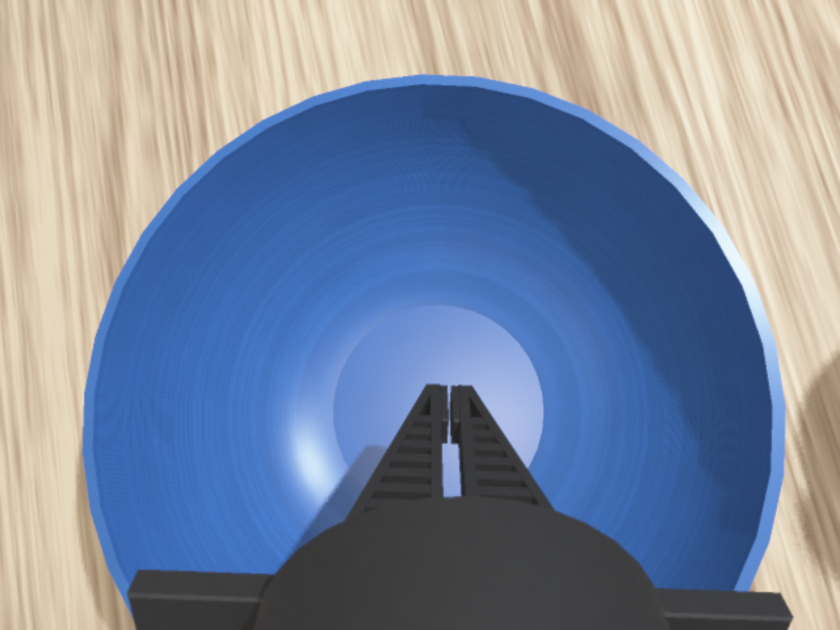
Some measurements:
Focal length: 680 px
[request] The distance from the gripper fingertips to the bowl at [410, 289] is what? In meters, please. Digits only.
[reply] 0.067
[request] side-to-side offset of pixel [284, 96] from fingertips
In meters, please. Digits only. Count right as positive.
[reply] -0.063
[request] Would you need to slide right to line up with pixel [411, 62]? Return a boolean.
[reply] false
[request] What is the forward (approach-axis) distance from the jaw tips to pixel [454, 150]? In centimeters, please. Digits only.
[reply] 6.0
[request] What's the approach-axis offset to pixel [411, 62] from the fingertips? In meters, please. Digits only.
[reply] 0.128
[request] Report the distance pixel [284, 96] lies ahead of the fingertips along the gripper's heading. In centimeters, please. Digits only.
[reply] 12.6
